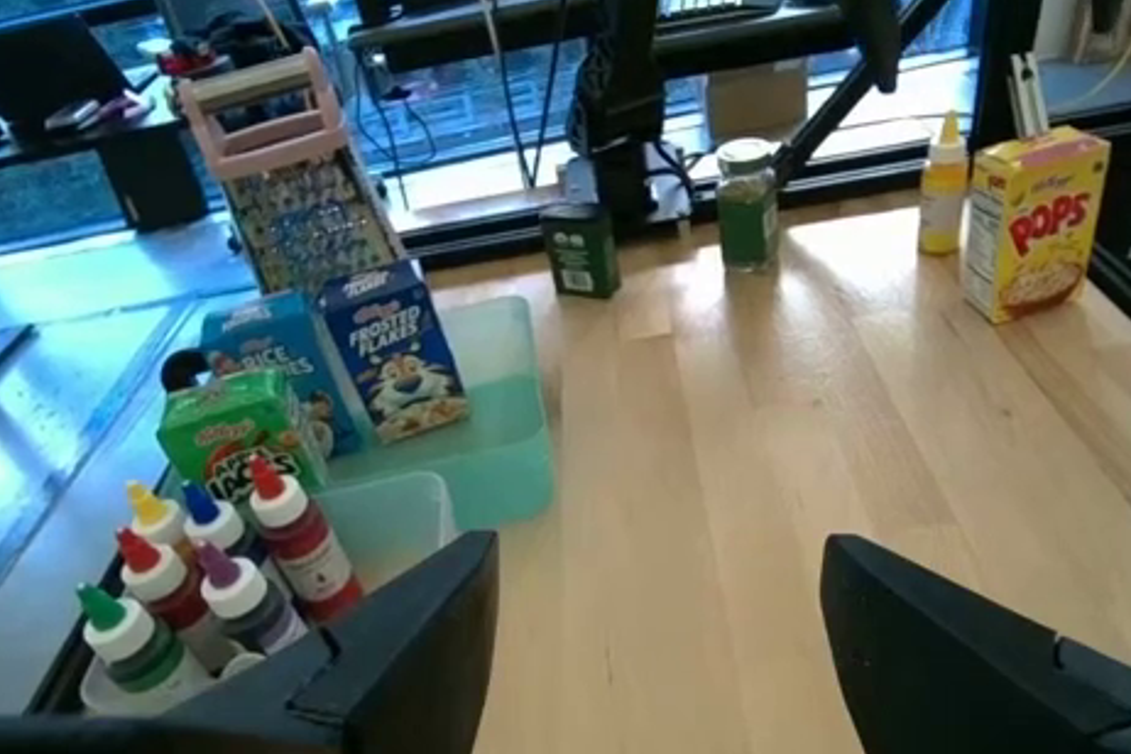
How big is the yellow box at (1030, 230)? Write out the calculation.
True size ≈ 12.7 cm
Endpoints: (1019, 315), (1044, 136)
Size in pixels = √((1044 − 1019)² + (315 − 136)²) = 181 px
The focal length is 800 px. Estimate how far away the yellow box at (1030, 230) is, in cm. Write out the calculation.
Distance = focal length × true size ÷ size in pixels = 800 × 12.7 ÷ 181 = 56.1 cm
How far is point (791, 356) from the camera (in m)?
0.607
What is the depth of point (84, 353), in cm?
267.7
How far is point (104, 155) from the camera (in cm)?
319.0
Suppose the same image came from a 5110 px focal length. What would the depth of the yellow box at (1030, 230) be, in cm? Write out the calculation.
Distance = focal length × true size ÷ size in pixels = 5110 × 12.7 ÷ 181 = 358.5 cm
